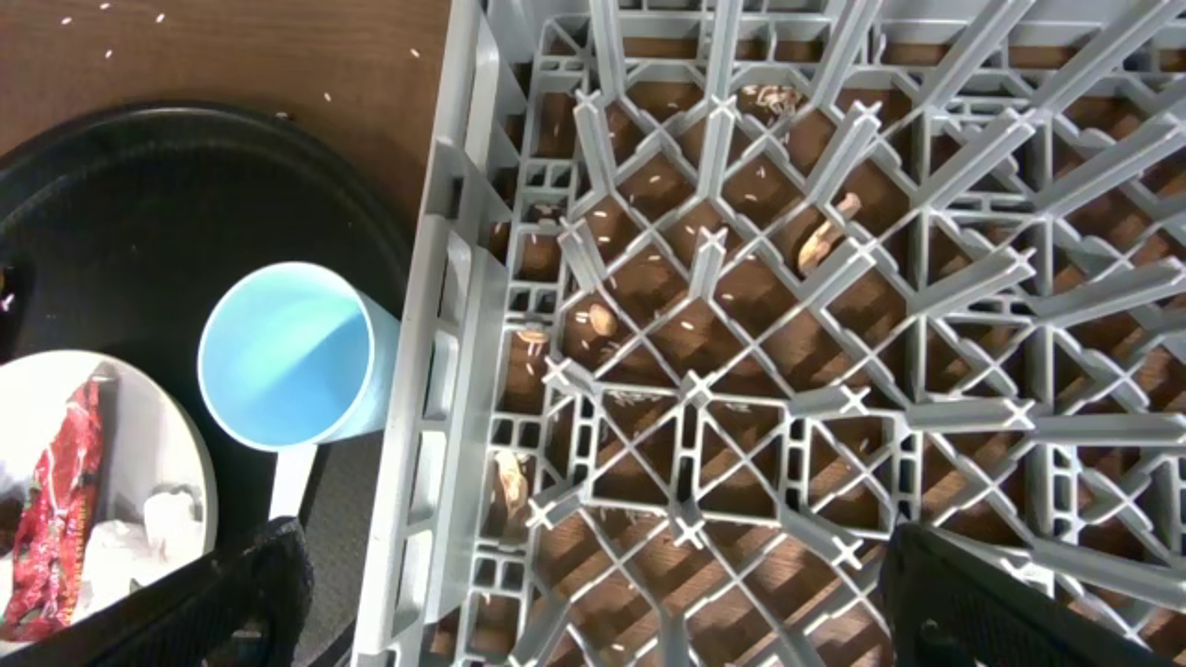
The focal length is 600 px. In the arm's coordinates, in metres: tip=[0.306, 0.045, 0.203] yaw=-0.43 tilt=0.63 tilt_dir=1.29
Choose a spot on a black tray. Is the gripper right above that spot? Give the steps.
Black tray: at (167, 195)
Where the gripper would land: (635, 484)
Offset right in the picture ~ -0.280 m
Offset up in the picture ~ 0.163 m
Picture right, in the arm's axes = (cos(yaw), sin(yaw)) = (cos(-0.43), sin(-0.43)) = (0.909, -0.417)
Picture up, in the arm's axes = (-sin(yaw), cos(yaw)) = (0.417, 0.909)
Move = offset right * picture right + offset up * picture up = -0.280 * (0.909, -0.417) + 0.163 * (0.417, 0.909) = (-0.187, 0.265) m
New position = tip + move = (0.306, 0.045) + (-0.187, 0.265) = (0.119, 0.310) m
Length of the move = sqrt((-0.187)**2 + 0.265**2) = 0.324 m
Lined up (within 0.02 m)? 0.324 >= 0.02, so no
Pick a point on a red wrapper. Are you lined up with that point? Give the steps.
Red wrapper: at (63, 493)
Where the gripper would land: (635, 484)
Offset right in the picture ~ -0.301 m
Offset up in the picture ~ -0.010 m
Picture right, in the arm's axes = (cos(yaw), sin(yaw)) = (cos(-0.43), sin(-0.43)) = (0.909, -0.417)
Picture up, in the arm's axes = (-sin(yaw), cos(yaw)) = (0.417, 0.909)
Move = offset right * picture right + offset up * picture up = -0.301 * (0.909, -0.417) + (-0.010) * (0.417, 0.909) = (-0.278, 0.116) m
New position = tip + move = (0.306, 0.045) + (-0.278, 0.116) = (0.028, 0.161) m
Length of the move = sqrt((-0.278)**2 + 0.116**2) = 0.301 m
Lined up (within 0.02 m)? 0.301 >= 0.02, so no
